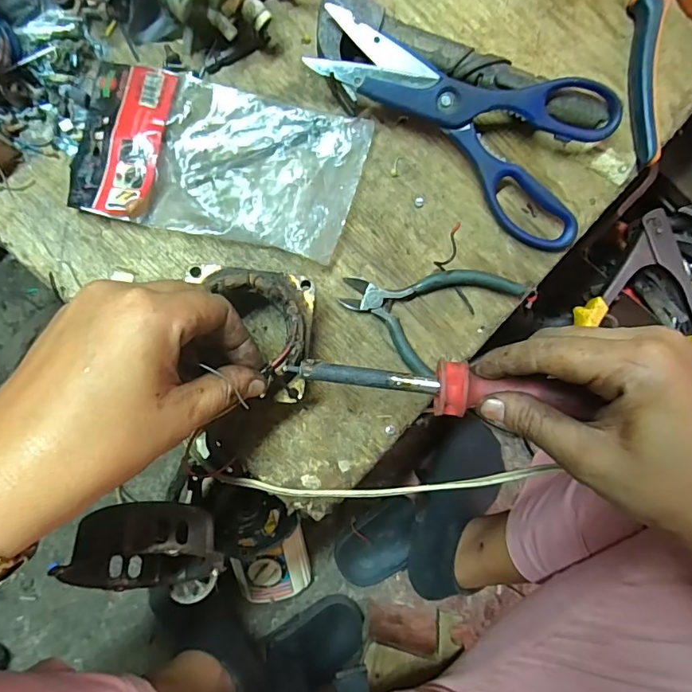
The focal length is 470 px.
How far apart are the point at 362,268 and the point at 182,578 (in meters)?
0.240

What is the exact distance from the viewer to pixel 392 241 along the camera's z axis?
1.039ft

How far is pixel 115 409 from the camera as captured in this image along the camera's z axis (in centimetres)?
17.9

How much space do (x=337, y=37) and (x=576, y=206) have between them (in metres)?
0.194

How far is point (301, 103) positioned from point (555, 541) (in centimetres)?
38.5

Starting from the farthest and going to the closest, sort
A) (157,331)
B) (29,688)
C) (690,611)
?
(29,688) > (690,611) > (157,331)

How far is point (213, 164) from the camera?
11.99 inches

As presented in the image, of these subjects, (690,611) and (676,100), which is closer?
(690,611)

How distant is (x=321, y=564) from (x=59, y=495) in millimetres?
519

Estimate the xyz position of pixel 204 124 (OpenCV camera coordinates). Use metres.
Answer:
(-0.092, -0.144, 0.305)

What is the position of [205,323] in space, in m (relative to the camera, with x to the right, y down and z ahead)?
(-0.061, -0.010, 0.209)

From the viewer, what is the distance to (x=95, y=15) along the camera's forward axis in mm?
301

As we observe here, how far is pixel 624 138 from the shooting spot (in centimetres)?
32.7

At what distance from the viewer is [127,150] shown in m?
0.294

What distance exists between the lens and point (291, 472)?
0.309 meters

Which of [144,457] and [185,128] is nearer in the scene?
[144,457]

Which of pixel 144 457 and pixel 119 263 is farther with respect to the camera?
pixel 119 263

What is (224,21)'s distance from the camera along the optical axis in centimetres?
28.1

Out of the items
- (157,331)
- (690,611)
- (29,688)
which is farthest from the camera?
(29,688)

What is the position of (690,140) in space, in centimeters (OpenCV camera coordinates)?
(40.9, -24.5, 55.0)

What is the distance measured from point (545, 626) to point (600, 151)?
13.36 inches

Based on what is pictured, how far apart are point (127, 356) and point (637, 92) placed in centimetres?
36.2

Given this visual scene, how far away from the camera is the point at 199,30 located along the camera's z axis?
11.83 inches
